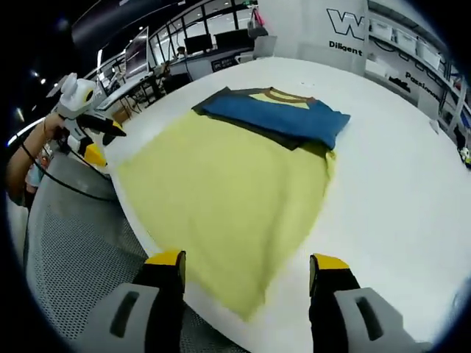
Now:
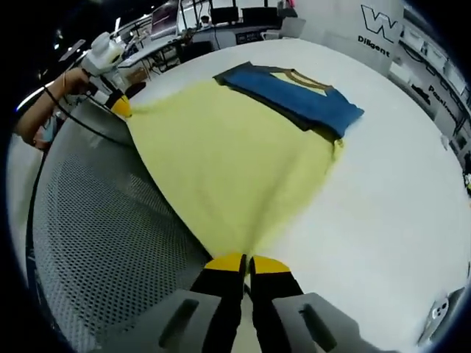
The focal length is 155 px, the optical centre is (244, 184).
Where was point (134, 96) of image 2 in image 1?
[118, 136]
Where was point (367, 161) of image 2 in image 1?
[365, 170]
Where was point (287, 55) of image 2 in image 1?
[264, 74]
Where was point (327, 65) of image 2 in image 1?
[304, 76]
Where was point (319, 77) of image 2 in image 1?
[298, 90]
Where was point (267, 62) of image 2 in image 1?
[245, 85]
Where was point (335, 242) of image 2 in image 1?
hidden
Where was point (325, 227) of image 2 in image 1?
hidden
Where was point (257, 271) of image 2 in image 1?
on the gripper
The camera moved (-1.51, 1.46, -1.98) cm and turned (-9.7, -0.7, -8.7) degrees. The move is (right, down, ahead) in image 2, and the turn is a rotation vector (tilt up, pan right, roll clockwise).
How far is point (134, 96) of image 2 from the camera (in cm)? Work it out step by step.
Same point in image 1: (118, 136)
Lens distortion: too large to triangulate
Estimated depth ≈ 38.1 cm
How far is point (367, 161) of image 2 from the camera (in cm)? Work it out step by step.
Same point in image 1: (365, 170)
Lens distortion: too large to triangulate
Estimated depth ≈ 19.9 cm
